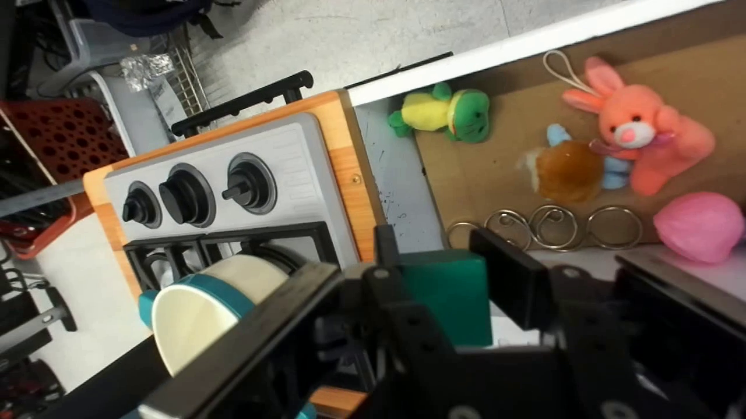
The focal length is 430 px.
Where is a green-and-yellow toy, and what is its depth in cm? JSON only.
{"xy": [439, 109], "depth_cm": 29.3}
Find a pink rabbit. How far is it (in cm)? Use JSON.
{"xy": [638, 120], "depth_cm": 24.5}
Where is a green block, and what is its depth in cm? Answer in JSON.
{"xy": [444, 272], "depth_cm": 14.4}
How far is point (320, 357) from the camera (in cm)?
11.8
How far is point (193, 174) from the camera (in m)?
0.362
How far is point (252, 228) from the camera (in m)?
0.339
